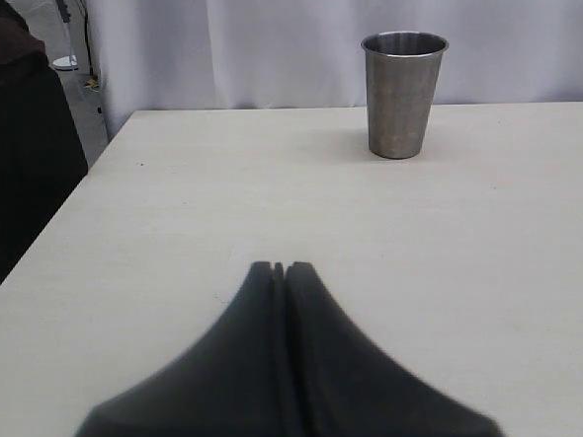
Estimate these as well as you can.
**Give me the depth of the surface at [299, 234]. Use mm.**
~444 mm

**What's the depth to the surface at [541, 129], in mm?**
~599 mm

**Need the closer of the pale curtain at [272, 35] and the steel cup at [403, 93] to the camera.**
The steel cup

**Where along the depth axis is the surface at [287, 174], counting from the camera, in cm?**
~53.2 cm

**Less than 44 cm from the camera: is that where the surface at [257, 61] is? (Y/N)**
N

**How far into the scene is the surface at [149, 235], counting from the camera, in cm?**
~45.2 cm

